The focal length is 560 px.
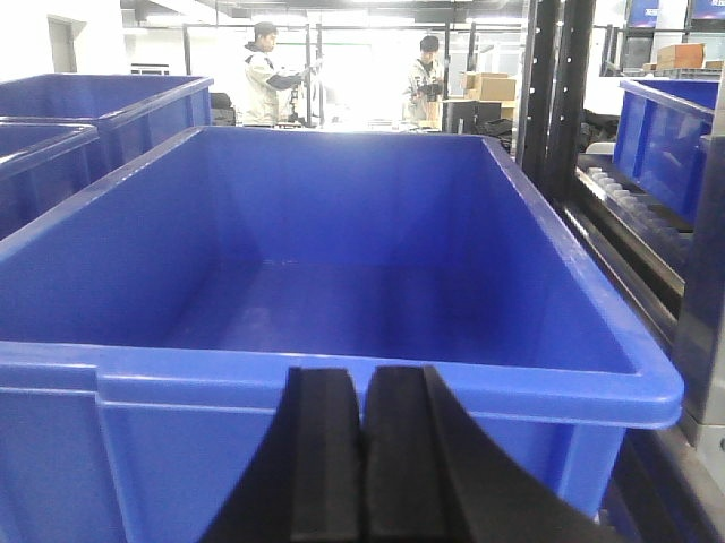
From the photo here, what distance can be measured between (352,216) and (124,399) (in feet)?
1.572

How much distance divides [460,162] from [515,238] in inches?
8.79

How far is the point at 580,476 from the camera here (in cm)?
25.3

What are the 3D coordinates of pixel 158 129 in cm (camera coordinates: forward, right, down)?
(85.6, -31.0, -18.8)

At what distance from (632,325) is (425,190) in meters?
0.422

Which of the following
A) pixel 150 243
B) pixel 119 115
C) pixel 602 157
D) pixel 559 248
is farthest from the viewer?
pixel 602 157

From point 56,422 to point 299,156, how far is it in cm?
46.2

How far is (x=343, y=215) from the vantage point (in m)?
0.690

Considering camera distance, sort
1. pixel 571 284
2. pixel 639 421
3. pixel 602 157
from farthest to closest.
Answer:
1. pixel 602 157
2. pixel 571 284
3. pixel 639 421

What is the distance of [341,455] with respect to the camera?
83 millimetres

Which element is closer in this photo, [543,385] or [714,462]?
[543,385]

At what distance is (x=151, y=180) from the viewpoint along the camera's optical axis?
1.691 feet

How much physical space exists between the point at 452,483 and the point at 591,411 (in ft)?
0.577

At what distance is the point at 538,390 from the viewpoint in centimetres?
22.8

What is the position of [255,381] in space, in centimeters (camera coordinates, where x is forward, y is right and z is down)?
(22.6, -4.3, 5.2)

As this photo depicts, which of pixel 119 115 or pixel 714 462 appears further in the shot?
pixel 119 115

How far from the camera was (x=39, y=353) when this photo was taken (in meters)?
0.240

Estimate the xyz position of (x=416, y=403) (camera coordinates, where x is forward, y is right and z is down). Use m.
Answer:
(0.097, 0.009, 0.026)

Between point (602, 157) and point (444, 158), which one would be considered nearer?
point (444, 158)

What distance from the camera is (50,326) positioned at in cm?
36.3

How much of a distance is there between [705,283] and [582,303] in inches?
5.89

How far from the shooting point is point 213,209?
0.681 metres

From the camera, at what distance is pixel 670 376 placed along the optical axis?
0.776ft
